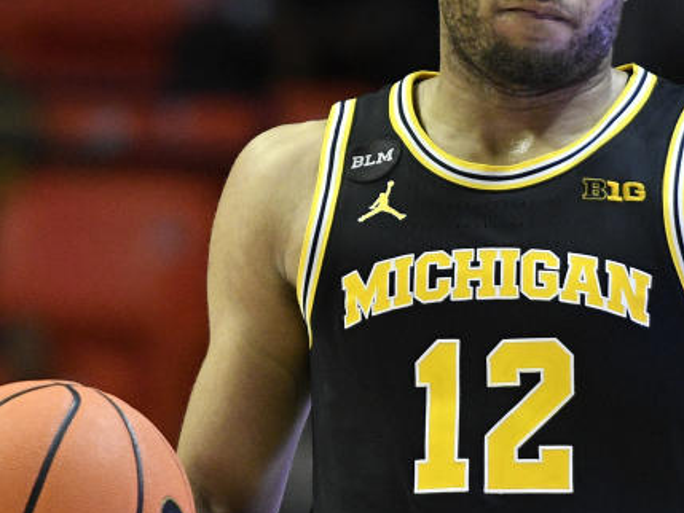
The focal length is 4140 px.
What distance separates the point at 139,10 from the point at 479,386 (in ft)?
44.0

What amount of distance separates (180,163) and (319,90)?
71 centimetres

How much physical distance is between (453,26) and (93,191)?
32.4 feet

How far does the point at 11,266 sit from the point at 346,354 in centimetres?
976

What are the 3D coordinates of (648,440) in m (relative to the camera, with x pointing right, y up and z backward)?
(0.44, -0.27, -5.96)

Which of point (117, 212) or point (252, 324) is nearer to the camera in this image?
point (252, 324)

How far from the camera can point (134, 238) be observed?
1578cm

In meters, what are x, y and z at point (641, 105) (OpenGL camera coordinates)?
(0.46, 0.23, -6.34)

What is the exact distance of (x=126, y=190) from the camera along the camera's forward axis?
633 inches

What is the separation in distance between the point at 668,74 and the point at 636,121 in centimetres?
1125

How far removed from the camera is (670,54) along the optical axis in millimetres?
17820

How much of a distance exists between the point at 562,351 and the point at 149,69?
532 inches

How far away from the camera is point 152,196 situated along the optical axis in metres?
16.0

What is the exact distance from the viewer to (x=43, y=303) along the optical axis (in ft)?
51.6

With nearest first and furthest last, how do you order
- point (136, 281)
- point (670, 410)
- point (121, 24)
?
1. point (670, 410)
2. point (136, 281)
3. point (121, 24)

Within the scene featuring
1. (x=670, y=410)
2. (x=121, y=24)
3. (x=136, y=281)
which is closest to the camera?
(x=670, y=410)

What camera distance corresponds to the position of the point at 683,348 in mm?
6019

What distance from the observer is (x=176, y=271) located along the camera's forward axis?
15637 mm

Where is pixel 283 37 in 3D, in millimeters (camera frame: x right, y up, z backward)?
(-248, 923, -17435)

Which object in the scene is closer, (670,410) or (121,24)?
(670,410)

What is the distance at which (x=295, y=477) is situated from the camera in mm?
15626

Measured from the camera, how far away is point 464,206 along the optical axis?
20.3 feet

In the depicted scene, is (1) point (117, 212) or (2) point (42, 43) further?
(2) point (42, 43)
